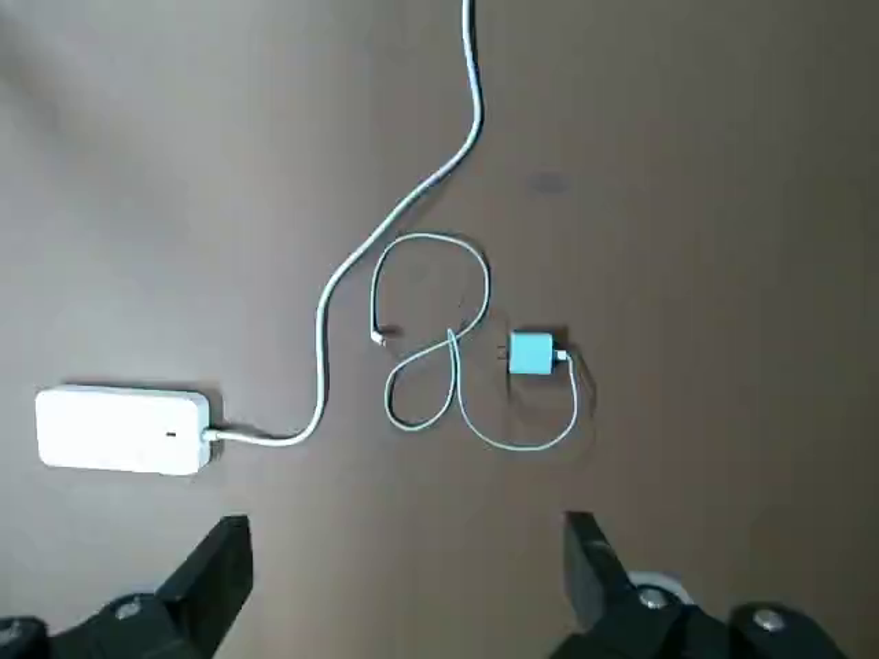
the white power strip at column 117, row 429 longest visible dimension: 7.4 inches
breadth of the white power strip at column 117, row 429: 3.6 inches
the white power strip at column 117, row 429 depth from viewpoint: 22.8 inches
